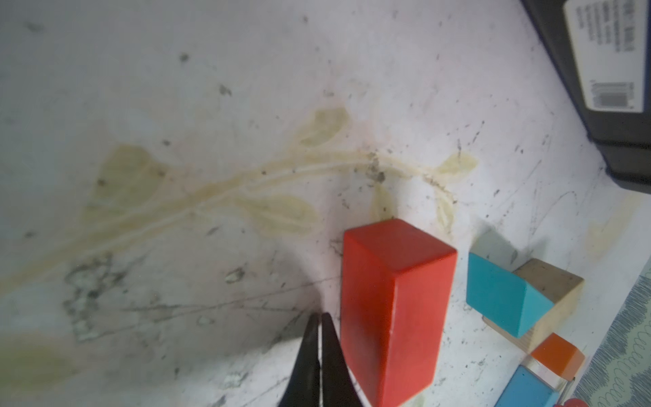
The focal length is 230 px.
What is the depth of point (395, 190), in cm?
9.7
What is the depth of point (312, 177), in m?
0.08
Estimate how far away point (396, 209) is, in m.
0.10
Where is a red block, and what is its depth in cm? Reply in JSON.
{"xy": [398, 263], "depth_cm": 7.0}
